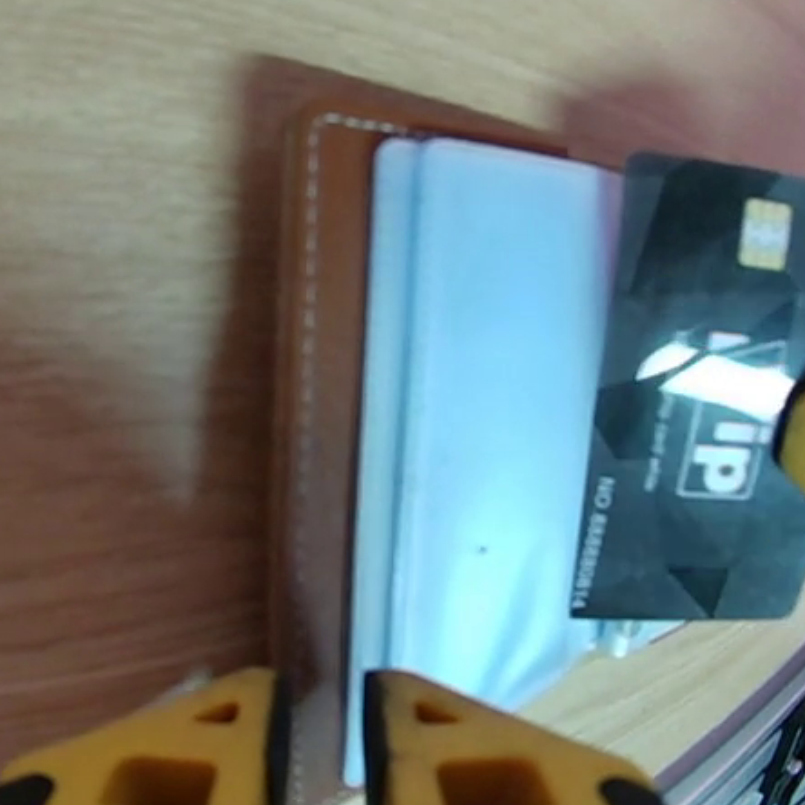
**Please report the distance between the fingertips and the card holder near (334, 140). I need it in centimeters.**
7.1 cm

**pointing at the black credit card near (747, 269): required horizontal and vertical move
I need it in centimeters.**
7.0 cm right, then 4.1 cm up

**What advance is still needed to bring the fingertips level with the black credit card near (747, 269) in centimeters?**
4.5 cm

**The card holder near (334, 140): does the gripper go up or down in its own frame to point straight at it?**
up

